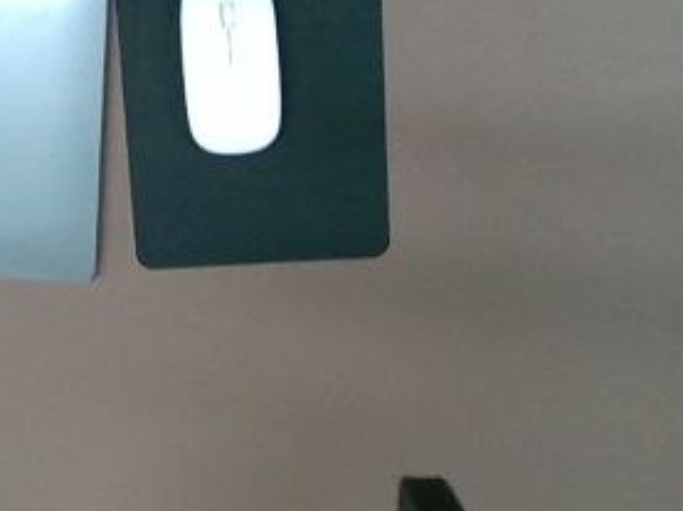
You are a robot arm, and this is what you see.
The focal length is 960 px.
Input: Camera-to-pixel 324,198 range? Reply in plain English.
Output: The depth is 62.1 centimetres.
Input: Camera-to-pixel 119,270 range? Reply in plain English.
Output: The depth is 61.7 centimetres.
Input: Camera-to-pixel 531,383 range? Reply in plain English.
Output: The depth is 67.3 centimetres.
